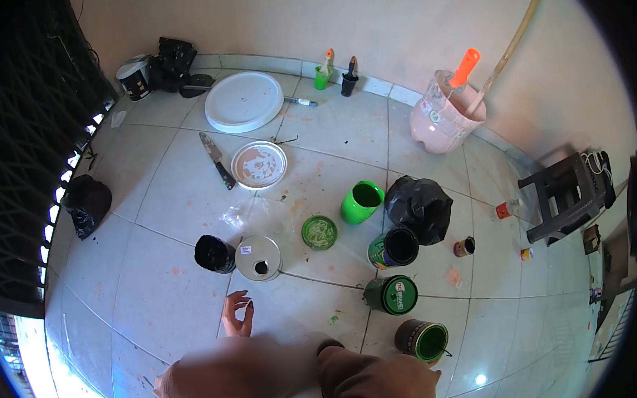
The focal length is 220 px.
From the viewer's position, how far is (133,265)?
482mm

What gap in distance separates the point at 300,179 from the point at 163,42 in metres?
0.990

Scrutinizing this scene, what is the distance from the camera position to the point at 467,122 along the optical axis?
22.32 inches

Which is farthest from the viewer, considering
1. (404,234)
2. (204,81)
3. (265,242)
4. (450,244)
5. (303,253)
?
(204,81)

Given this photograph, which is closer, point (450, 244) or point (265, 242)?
point (265, 242)

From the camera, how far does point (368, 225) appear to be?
65.3cm

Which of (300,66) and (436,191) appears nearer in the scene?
(436,191)

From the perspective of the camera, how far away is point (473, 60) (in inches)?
11.83

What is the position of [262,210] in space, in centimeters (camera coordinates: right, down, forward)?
(-15.1, 3.0, 58.8)

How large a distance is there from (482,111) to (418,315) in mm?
750

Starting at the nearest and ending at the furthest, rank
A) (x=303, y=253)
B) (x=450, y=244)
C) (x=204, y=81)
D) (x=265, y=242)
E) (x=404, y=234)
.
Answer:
(x=265, y=242), (x=404, y=234), (x=303, y=253), (x=450, y=244), (x=204, y=81)

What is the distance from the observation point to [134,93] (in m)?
0.709

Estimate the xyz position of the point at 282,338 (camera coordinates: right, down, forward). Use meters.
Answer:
(-0.092, 0.367, 0.492)

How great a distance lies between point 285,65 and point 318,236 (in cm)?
73.8

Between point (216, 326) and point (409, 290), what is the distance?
504 millimetres

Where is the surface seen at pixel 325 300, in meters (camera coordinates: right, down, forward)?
(0.021, 0.274, 0.551)

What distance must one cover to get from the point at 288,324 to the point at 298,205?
33.8cm

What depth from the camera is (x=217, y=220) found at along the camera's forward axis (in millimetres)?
593

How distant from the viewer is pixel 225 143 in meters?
0.688

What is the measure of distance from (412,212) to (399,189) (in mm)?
96

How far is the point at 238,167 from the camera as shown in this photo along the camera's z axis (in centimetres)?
66.1

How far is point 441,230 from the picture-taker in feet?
1.733

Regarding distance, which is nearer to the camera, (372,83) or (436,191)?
(436,191)
